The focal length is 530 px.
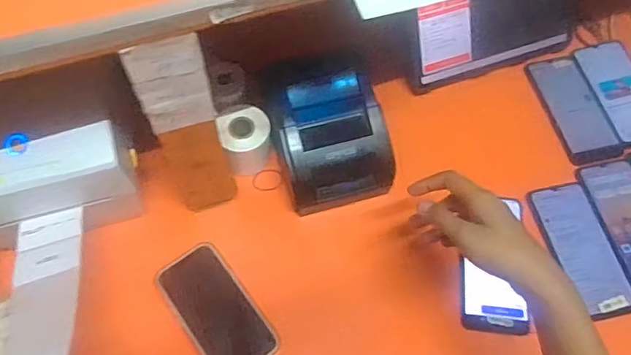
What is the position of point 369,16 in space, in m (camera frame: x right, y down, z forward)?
(0.040, -0.118, 0.386)

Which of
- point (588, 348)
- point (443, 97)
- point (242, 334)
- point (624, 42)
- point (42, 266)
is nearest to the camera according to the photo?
point (588, 348)

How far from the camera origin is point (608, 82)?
2.443ft

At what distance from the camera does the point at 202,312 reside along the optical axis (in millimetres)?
576

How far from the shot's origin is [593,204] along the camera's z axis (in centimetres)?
66.2

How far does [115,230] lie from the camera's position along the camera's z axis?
1.982ft

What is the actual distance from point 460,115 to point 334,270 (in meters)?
0.280

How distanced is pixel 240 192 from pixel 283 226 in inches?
2.73

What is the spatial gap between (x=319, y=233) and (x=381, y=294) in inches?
4.06

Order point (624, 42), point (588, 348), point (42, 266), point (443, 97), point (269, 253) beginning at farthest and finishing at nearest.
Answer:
point (624, 42) → point (443, 97) → point (269, 253) → point (42, 266) → point (588, 348)

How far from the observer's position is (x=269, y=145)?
665mm

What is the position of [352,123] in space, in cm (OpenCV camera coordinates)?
(4.3, -6.3, 61.0)

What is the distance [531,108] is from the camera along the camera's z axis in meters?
0.728

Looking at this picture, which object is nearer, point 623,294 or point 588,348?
point 588,348

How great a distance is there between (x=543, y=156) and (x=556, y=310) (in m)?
0.325

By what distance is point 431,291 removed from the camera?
0.596 m

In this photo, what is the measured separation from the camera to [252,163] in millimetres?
664

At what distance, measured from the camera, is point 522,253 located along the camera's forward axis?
43.7cm

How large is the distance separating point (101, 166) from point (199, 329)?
20.2 centimetres

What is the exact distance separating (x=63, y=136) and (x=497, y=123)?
0.537 m

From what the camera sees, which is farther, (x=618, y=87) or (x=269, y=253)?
(x=618, y=87)

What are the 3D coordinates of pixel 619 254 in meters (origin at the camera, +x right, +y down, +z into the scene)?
(0.370, 0.094, 0.639)

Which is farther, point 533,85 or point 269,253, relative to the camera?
point 533,85
